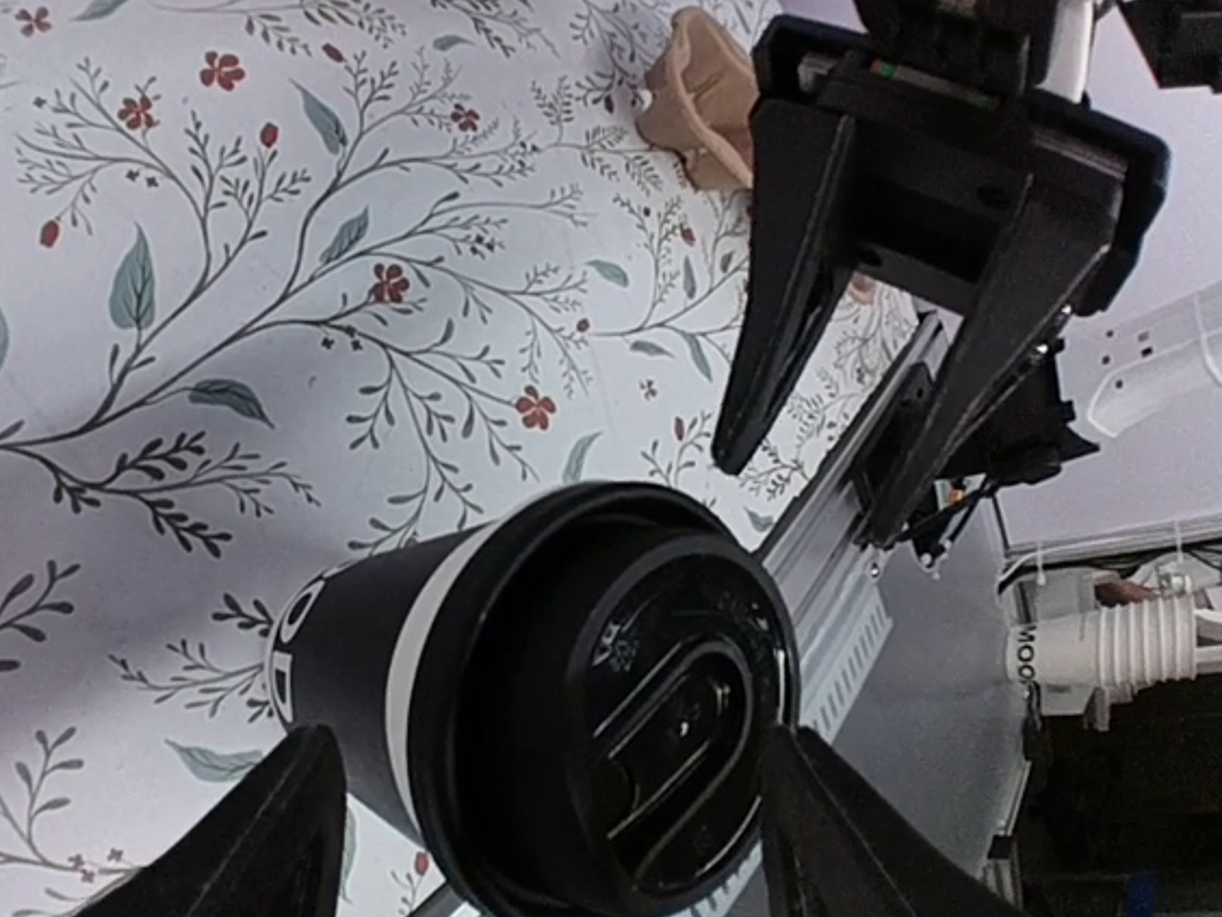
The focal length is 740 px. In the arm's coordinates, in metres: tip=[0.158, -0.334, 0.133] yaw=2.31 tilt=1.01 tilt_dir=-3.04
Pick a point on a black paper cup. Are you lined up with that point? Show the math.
Black paper cup: at (549, 686)
Going straight down, the gripper lands at: (539, 763)
Gap right in the image ~ 0.002 m
Gap up in the image ~ 0.012 m
Image right, in the arm's axes = (cos(yaw), sin(yaw)) = (cos(2.31), sin(2.31)) = (-0.674, 0.739)
Image up, in the arm's axes = (-sin(yaw), cos(yaw)) = (-0.739, -0.674)
Move = gap right * image right + gap up * image up = 0.002 * (-0.674, 0.739) + 0.012 * (-0.739, -0.674) = (-0.010, -0.007) m
New position = tip + move = (0.158, -0.334) + (-0.010, -0.007) = (0.148, -0.341) m
Distance to move = sqrt((-0.010)**2 + (-0.007)**2) = 0.012 m
Lined up (within 0.02 m)? 0.012 < 0.02, so yes
